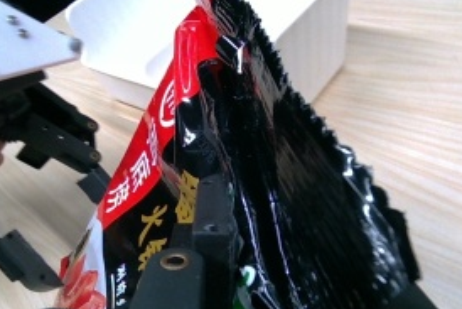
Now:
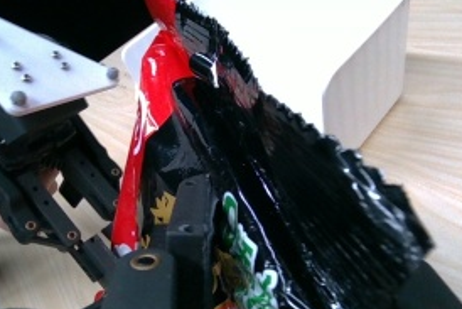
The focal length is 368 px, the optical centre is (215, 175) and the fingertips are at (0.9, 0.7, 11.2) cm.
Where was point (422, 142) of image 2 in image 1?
[359, 109]
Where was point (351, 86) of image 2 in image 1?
[294, 54]
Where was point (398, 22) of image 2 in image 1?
out of view
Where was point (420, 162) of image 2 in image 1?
[356, 128]
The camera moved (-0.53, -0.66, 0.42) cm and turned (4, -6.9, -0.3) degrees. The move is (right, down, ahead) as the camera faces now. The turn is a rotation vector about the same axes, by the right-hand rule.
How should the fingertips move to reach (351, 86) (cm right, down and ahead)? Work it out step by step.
Same point in image 1: (294, 54)
Lens distortion: small
Without the rotation = (294, 54) rotated by (-4, 6.9, 0.3) degrees = (340, 79)
Shift in x = 340 - 351 = -11 px
Pixels from centre = 340 - 215 = 125 px
Depth = (focal length * move right - pixels from centre * move ahead) / shift = (368 * (-0.53) - 125 * 0.42) / (-11) = (-195.04 - 52.5) / (-11) = -247.54 / (-11) = 22.5 cm
Right of the camera = (x - centre x) * depth / focal length = (351 - 215) * 22.5 / 368 = 8.3 cm
Down from the camera = (y - centre y) * depth / focal length = (86 - 175) * 22.5 / 368 = -5.4 cm
From the fingertips = (right, down, depth) - fingertips = (8.3, -5.4, 22.5) - (0.9, 0.7, 11.2) = (7.4, -6.1, 11.3) cm
Between the fingers? no
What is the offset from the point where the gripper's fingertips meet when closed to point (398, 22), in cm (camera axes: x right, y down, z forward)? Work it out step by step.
Same point in image 1: out of view, so can't triangulate
Depth by eye ~ 24.0 cm
Right of the camera ~ 12.1 cm
Down from the camera ~ -10.0 cm
From the fingertips = (right, down, depth) - fingertips = (12.1, -10.0, 24.0) - (0.9, 0.7, 11.2) = (11.2, -10.7, 12.8) cm
Between the fingers? no
